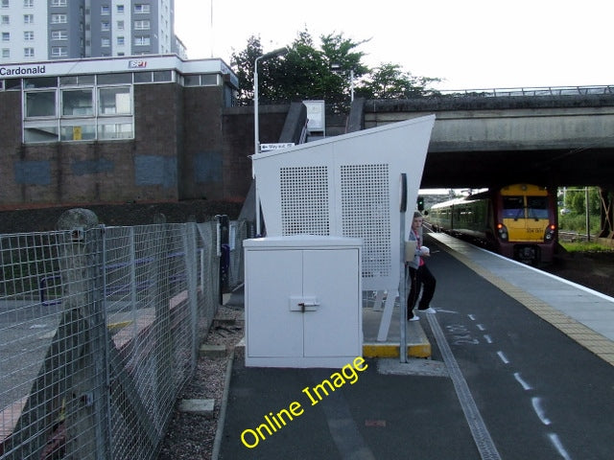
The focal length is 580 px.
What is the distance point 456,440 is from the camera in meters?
4.75

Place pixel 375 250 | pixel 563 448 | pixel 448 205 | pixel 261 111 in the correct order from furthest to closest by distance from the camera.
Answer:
1. pixel 448 205
2. pixel 261 111
3. pixel 375 250
4. pixel 563 448

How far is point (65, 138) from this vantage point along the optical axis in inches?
1232

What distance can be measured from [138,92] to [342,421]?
2793 centimetres

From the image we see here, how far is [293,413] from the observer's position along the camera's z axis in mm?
5359

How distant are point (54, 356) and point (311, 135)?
78.4 feet

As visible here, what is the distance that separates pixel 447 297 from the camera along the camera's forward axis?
37.3ft

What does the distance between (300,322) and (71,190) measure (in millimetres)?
27552

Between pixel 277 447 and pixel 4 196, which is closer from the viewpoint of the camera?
pixel 277 447

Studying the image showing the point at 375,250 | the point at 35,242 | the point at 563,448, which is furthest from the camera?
the point at 375,250

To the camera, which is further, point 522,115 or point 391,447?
point 522,115

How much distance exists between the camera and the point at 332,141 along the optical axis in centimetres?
731

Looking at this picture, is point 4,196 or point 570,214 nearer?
point 4,196

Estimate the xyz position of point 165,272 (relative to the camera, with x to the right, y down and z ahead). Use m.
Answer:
(-1.28, 0.39, 5.28)

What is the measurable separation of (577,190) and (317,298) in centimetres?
6468

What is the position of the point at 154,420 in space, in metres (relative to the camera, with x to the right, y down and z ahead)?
(-1.16, 1.45, 4.46)

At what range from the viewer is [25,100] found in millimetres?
31484

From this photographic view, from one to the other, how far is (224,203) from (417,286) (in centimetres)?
1926

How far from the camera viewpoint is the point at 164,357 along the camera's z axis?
16.5ft

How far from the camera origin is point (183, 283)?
6129 millimetres

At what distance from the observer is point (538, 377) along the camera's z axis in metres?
6.25

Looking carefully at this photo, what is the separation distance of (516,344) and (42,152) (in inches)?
1153

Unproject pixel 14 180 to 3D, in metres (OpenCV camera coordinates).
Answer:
(-15.56, -2.63, 31.16)
